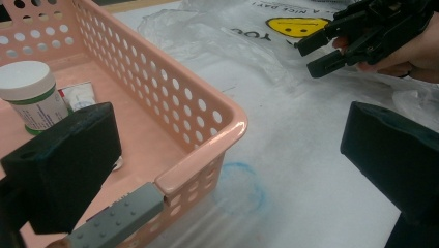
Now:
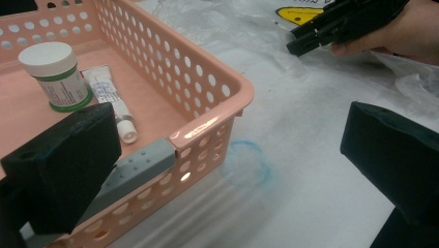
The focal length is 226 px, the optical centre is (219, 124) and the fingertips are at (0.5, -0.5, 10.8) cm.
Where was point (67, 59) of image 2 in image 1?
[44, 80]
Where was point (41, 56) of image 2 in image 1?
[14, 78]
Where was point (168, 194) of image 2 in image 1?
[156, 230]
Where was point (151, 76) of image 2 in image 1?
[137, 95]
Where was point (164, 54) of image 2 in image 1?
[150, 74]
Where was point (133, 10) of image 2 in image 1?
[116, 27]
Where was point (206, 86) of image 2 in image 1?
[196, 110]
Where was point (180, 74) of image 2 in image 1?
[168, 96]
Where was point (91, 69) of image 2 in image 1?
[72, 87]
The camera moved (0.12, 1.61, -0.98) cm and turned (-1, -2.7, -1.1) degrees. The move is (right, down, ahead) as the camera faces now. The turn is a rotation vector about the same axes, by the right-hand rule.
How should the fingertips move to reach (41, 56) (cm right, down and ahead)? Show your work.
Same point in image 1: (14, 78)
Lens distortion: small
Without the rotation = (14, 78) rotated by (1, 2.7, 1.1) degrees = (33, 72)
Shift in y = 72 - 56 = 16 px
Pixels from centre = 72 - 124 = -52 px
Depth = (focal length × move down - pixels from centre × move ahead) / shift = (226 × 1.61 - (-52) × (-0.98)) / 16 = (363.86 - 50.96) / 16 = 312.9 / 16 = 19.6 cm
Right of the camera ≈ -15.6 cm
Down from the camera ≈ -6.0 cm
From the fingertips = (right, down, depth) - fingertips = (-15.6, -6.0, 19.6) - (0.5, -0.5, 10.8) = (-16.1, -5.5, 8.8) cm
Between the fingers? no
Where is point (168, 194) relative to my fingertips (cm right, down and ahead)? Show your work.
Same point in image 1: (156, 230)
Lens distortion: small
Without the rotation = (156, 230) rotated by (1, 2.7, 1.1) degrees = (166, 223)
Shift in y = 223 - 194 = 29 px
Pixels from centre = 223 - 124 = 99 px
Depth = (focal length × move down - pixels from centre × move ahead) / shift = (226 × 1.61 - 99 × (-0.98)) / 29 = (363.86 - (-97.02)) / 29 = 460.88 / 29 = 15.9 cm
Right of the camera = (x - centre x) × depth / focal length = (168 - 219) × 15.9 / 226 = -3.6 cm
Down from the camera = (y - centre y) × depth / focal length = (194 - 124) × 15.9 / 226 = 4.9 cm
From the fingertips = (right, down, depth) - fingertips = (-3.6, 4.9, 15.9) - (0.5, -0.5, 10.8) = (-4.1, 5.4, 5.1) cm
Between the fingers? no
